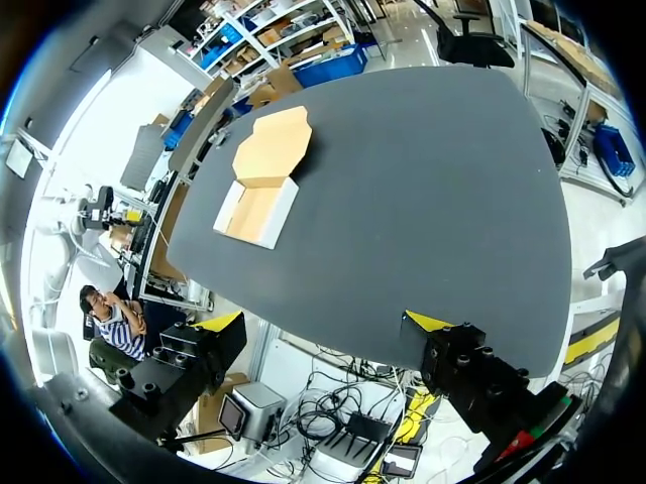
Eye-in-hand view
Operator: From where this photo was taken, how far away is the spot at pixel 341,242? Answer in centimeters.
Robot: 34.1 centimeters.
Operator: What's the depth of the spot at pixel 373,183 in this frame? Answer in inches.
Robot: 13.7 inches from the camera.
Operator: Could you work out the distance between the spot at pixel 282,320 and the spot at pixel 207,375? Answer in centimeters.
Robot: Somewhere around 29.5 centimeters.
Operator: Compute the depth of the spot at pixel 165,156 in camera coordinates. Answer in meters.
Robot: 1.918 meters from the camera.
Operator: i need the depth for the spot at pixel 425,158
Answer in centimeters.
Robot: Looks like 31.4 centimeters.
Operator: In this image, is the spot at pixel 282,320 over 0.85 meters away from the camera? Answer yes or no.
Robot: no
